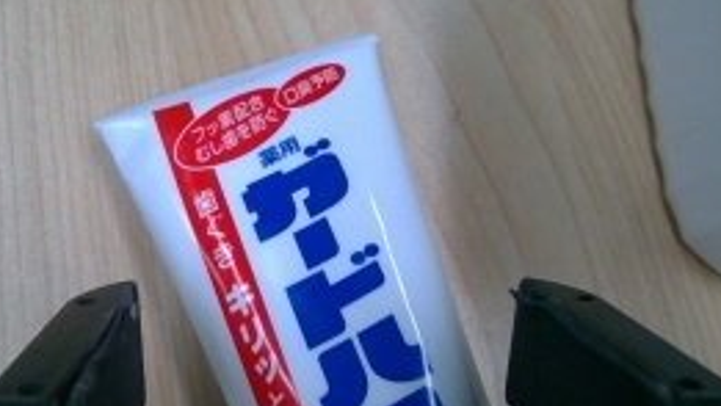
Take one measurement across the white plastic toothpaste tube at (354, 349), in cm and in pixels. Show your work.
True size: about 4.3 cm
Endpoints: (224, 391), (455, 318)
Apparent size = sqrt((455 - 224)^2 + (391 - 318)^2) = 242 px
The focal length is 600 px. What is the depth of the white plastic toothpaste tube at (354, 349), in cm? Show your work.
Depth = focal length * true size / apparent size = 600 * 4.3 / 242 = 10.7 cm
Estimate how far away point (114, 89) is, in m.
0.134
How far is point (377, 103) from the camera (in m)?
0.119
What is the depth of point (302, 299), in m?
0.105
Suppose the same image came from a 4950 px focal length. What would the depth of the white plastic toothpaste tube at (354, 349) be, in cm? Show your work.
Depth = focal length * true size / apparent size = 4950 * 4.3 / 242 = 88.0 cm
